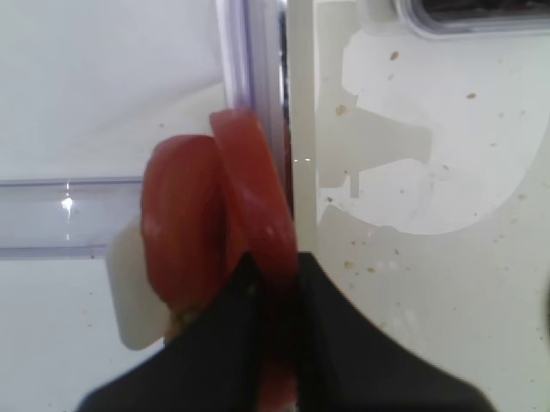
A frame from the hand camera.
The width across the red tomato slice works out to 1.2 cm.
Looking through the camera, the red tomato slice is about 10.2 cm away.
